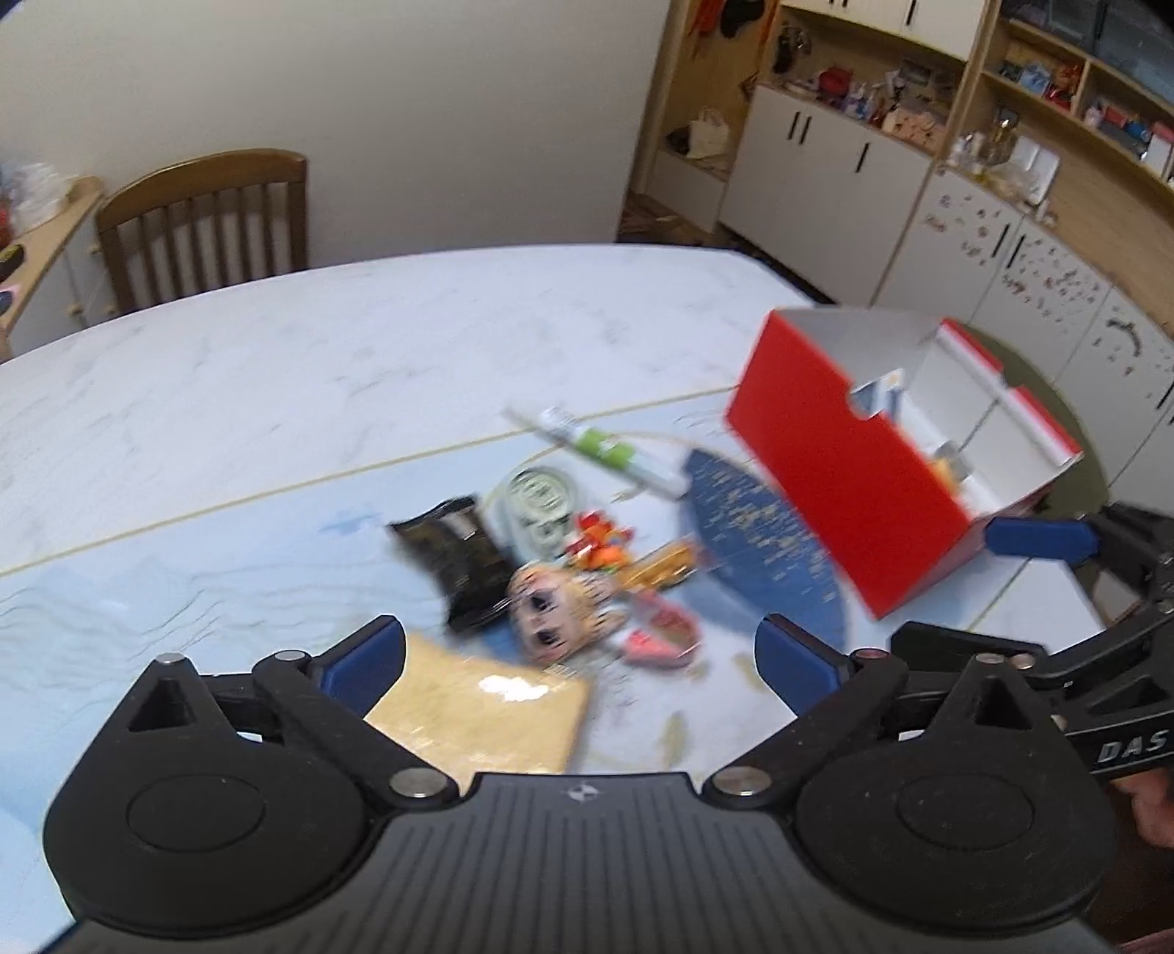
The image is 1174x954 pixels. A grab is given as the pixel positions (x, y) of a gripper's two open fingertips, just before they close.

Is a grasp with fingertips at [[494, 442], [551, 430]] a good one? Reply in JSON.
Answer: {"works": false, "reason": "finger_hits_object"}

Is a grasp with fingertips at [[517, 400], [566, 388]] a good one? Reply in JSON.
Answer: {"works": false, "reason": "slips"}

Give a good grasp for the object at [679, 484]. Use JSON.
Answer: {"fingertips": [[597, 492], [660, 451]]}

